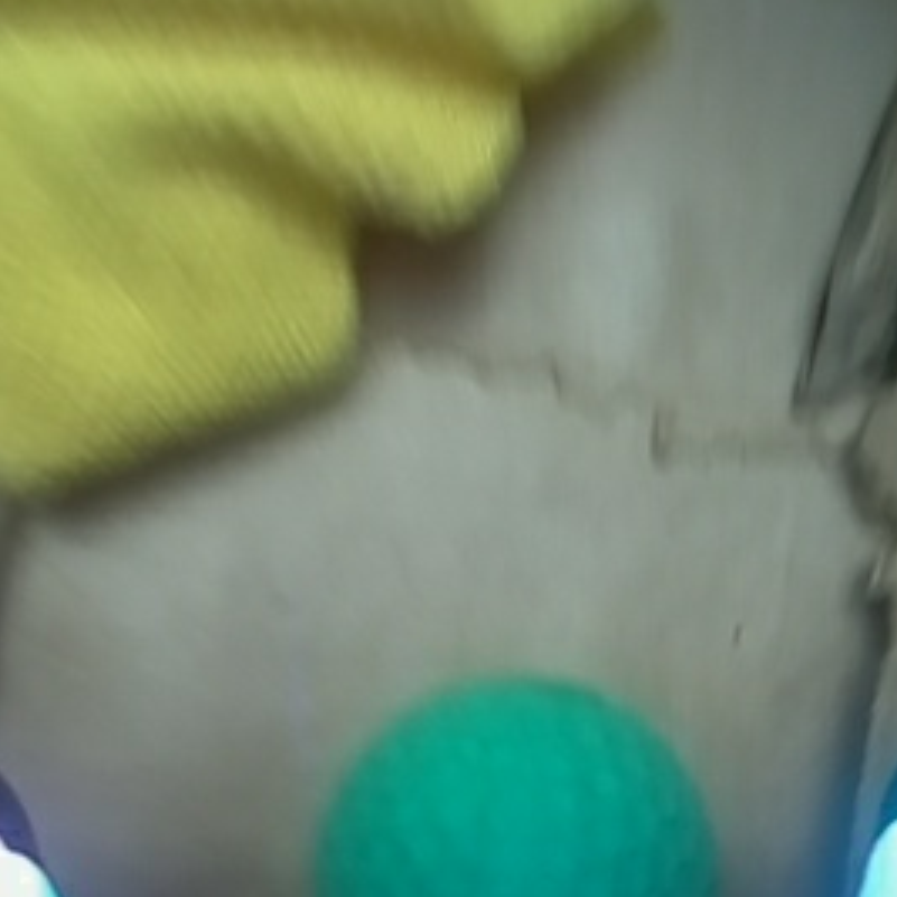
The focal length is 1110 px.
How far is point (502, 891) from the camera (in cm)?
9.6
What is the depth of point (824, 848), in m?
0.128
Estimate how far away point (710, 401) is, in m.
0.135
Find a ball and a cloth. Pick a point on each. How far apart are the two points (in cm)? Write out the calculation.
Ball: pixel (519, 885), depth ≈ 9.6 cm
Cloth: pixel (125, 92), depth ≈ 9.7 cm
Gap across the image ≈ 7.8 cm
Depth gap = 9.7 - 9.6 = 0.1 cm
Straight-line distance = √(gap across the image² + depth gap²) = √(7.8² + 0.1²) = 7.8 cm
